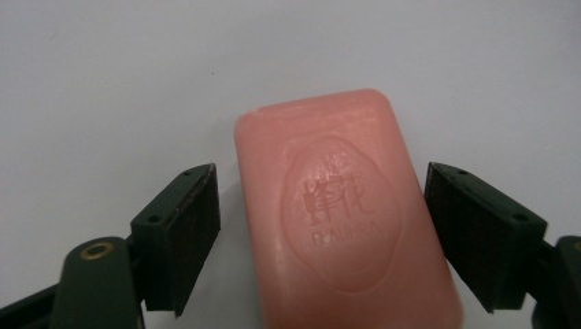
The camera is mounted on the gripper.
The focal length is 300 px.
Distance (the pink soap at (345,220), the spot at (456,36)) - 4 inches
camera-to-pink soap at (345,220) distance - 3 inches
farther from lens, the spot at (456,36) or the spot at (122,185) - The spot at (456,36)
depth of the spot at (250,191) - 3 inches
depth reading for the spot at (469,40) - 5 inches
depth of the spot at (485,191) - 3 inches
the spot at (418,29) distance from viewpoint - 5 inches
